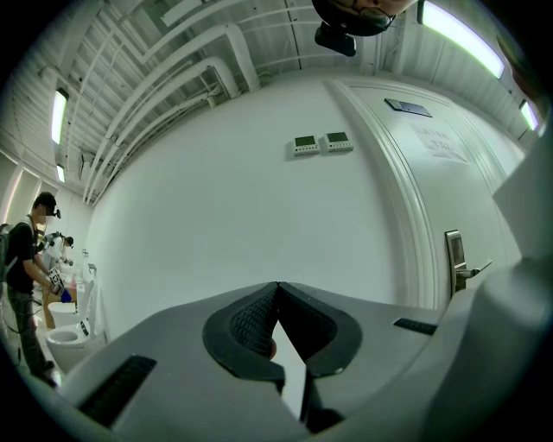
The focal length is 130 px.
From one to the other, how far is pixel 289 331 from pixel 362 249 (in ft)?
0.863

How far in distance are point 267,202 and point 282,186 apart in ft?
0.208

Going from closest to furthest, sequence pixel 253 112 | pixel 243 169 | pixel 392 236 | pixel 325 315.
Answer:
1. pixel 325 315
2. pixel 392 236
3. pixel 243 169
4. pixel 253 112

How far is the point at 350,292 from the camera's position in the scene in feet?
0.811

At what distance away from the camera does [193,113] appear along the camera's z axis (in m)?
0.918

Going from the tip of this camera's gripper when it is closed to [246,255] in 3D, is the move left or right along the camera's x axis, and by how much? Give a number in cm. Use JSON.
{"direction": "left", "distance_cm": 8.7}

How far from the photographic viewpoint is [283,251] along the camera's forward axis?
1.034 ft

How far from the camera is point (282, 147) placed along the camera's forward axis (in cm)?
43.0

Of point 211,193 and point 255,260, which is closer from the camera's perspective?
point 255,260

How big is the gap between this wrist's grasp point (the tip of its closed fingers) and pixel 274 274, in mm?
208

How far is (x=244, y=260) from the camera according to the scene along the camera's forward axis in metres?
0.333

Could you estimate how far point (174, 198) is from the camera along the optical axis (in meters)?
0.509

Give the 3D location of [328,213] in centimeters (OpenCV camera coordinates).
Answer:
(13.2, -1.8, 31.6)

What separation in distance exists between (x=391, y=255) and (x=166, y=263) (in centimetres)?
72.5

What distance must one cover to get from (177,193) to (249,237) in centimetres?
44.9

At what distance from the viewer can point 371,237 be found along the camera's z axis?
271 mm

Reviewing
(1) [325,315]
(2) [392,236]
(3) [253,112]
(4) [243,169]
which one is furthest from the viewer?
(3) [253,112]

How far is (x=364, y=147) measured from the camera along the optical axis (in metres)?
0.352

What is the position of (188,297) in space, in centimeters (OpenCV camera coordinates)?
(-28.2, 24.8, 34.0)

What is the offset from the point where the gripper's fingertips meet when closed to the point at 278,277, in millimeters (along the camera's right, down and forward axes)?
(-2, 83, 188)

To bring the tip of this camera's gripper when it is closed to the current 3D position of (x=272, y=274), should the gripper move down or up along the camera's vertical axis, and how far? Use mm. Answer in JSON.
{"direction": "down", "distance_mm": 79}

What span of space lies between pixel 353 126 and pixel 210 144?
658 mm

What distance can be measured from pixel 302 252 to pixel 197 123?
44.34 inches

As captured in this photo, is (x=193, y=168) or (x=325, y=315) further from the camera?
(x=193, y=168)

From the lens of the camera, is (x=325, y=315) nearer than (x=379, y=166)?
Yes

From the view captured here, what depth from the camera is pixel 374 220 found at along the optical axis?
281 millimetres

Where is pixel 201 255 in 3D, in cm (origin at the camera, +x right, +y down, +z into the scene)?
(-23.5, 11.2, 37.3)
